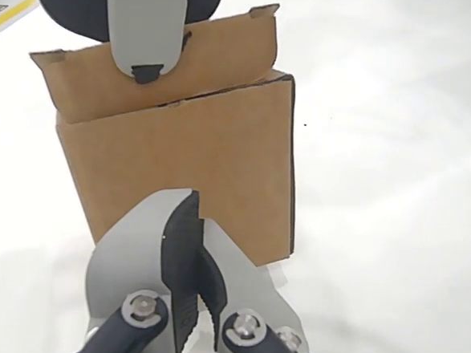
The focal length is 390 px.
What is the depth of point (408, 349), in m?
0.167
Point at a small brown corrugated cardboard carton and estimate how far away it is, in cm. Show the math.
Location: (211, 126)
Edges: (72, 175), (291, 129)
Size in the image = √((291 − 72)² + (175 − 129)²) = 224 px
True size ≈ 8.6 cm
Distance = focal length × true size / size in the image = 390 × 8.6 / 224 = 15.0 cm
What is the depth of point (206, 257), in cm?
11.1
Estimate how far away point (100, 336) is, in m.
0.082
